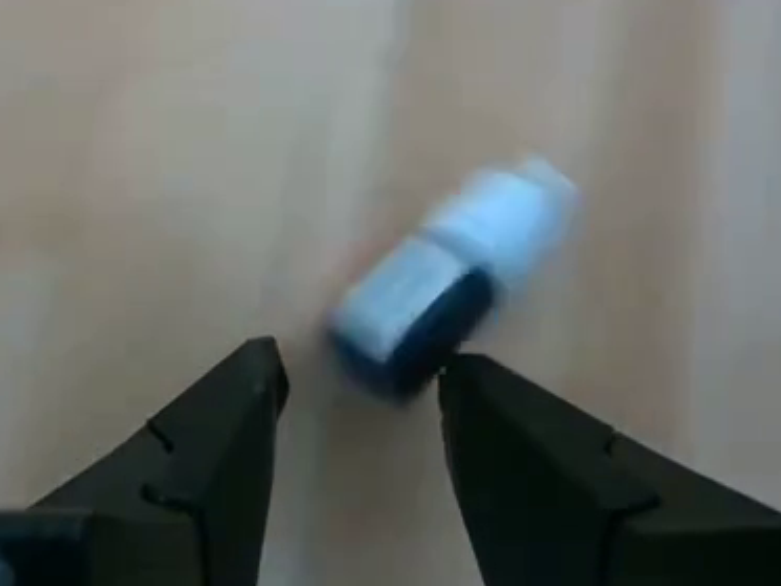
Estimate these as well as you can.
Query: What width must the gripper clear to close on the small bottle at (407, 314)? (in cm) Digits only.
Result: 1.7
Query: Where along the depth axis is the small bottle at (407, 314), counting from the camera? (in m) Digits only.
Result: 0.103
